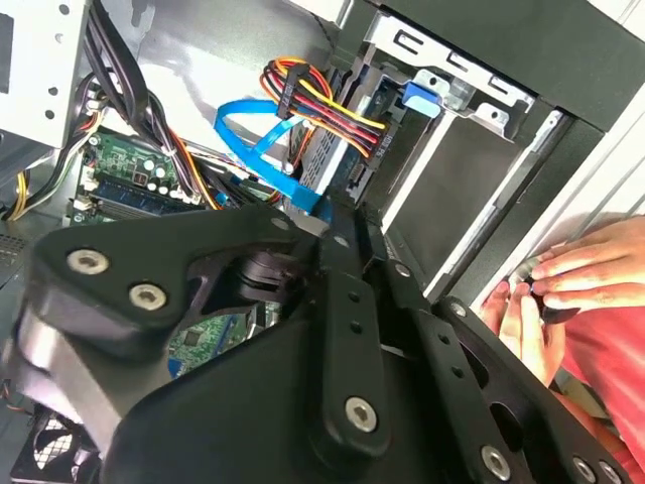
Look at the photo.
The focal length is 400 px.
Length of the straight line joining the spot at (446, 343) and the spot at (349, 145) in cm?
12.8 cm
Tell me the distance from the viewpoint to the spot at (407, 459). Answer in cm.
6.8 cm
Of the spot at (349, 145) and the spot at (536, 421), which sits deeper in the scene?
the spot at (349, 145)
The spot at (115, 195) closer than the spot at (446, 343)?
no
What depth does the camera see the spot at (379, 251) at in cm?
13.2 cm
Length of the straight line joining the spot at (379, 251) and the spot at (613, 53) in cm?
13.5 cm
